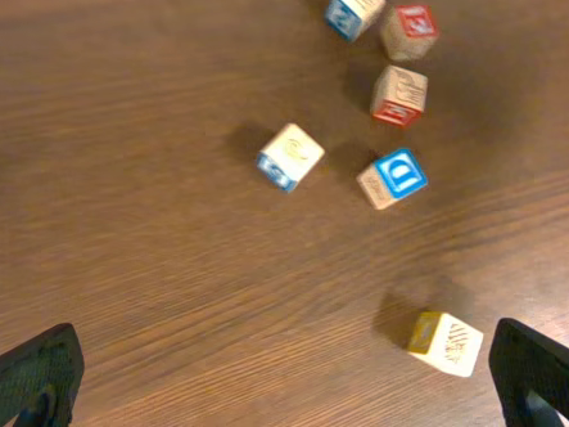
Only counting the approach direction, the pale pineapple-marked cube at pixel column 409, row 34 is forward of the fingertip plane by 11.0 inches.
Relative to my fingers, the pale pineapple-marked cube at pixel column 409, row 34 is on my right.
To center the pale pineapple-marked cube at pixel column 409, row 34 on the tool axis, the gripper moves 3.7 inches right and 1.7 inches up.
